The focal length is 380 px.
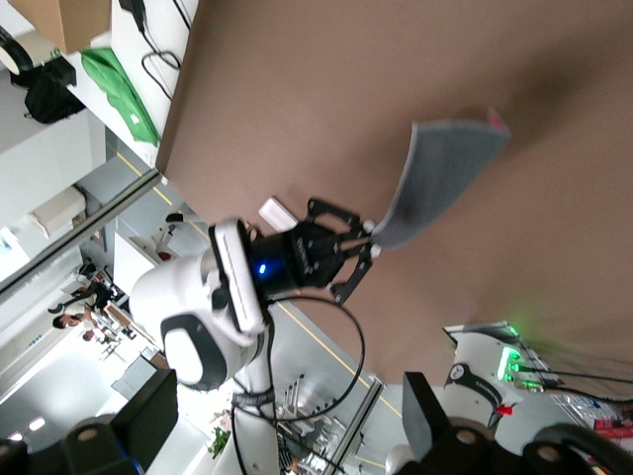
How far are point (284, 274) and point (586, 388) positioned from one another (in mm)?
830

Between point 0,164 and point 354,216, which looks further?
point 0,164

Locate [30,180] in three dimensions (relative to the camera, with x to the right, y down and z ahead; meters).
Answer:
(-1.807, -0.366, 2.371)

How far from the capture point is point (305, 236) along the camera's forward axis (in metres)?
0.453

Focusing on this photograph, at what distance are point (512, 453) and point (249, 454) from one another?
52.9cm

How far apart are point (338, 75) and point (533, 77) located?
307 millimetres

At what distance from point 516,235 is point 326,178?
0.406 metres

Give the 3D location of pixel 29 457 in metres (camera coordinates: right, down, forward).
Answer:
(-0.077, 0.058, 0.101)

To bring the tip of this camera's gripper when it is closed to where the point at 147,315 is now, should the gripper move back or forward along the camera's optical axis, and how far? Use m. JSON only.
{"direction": "forward", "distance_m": 0.317}

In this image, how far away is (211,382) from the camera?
1.508ft

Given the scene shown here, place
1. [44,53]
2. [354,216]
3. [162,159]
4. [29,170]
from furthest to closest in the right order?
[29,170] → [162,159] → [44,53] → [354,216]

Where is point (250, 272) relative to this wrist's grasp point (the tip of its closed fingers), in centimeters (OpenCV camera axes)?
(-6.7, -2.2, 27.1)

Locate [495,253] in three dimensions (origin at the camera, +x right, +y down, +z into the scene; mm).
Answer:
(343, 29, 744)

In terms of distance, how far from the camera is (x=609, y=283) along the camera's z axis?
25.52 inches

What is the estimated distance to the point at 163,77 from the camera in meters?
0.945

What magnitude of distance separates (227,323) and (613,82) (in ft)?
1.777

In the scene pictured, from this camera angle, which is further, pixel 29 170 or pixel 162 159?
pixel 29 170

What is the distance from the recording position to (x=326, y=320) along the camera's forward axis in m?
1.397

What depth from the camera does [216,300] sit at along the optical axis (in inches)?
17.17

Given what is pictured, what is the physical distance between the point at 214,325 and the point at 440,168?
13.12 inches

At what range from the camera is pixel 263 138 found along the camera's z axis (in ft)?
2.938

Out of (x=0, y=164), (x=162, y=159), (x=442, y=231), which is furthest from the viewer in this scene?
(x=0, y=164)

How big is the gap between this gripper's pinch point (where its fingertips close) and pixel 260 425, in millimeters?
448

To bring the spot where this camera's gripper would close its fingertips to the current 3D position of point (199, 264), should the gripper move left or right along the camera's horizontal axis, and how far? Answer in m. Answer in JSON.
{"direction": "left", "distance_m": 0.133}

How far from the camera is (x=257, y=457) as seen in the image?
1.791 feet

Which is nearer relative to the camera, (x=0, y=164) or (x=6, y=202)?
(x=0, y=164)

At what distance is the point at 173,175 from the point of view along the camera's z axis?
1297 mm
